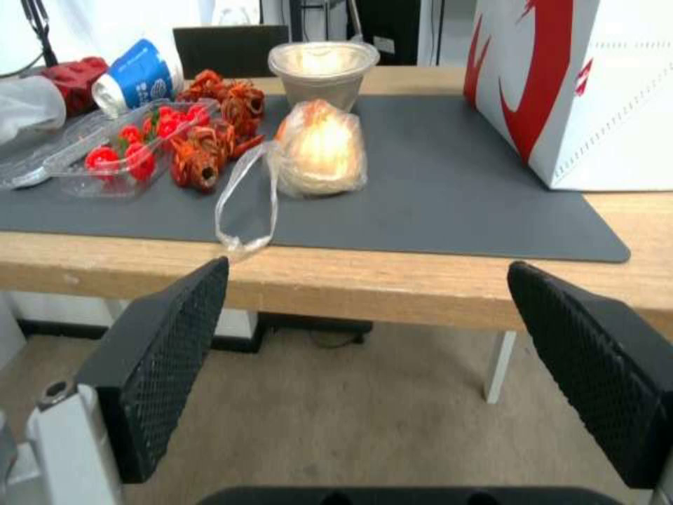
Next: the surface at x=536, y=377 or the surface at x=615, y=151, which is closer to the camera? The surface at x=615, y=151.
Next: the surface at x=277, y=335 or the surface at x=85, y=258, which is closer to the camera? The surface at x=85, y=258.
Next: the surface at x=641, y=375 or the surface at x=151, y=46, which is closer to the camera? The surface at x=641, y=375.
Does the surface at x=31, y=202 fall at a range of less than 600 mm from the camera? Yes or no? yes
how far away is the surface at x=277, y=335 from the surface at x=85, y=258 Somewhere around 1059 mm.
